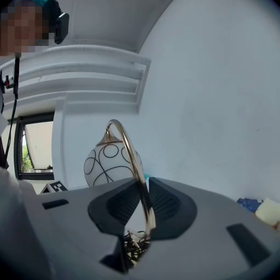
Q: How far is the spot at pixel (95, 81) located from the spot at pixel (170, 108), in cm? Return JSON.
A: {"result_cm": 96.0}
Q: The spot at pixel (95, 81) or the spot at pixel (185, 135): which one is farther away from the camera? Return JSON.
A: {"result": "spot at pixel (95, 81)"}
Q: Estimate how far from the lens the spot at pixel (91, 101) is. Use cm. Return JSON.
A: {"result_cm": 87.1}
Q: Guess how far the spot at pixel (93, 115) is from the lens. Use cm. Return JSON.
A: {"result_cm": 86.6}
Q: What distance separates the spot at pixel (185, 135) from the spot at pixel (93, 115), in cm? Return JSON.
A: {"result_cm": 94.6}
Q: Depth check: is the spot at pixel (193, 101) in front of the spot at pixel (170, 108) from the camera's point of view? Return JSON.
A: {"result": true}
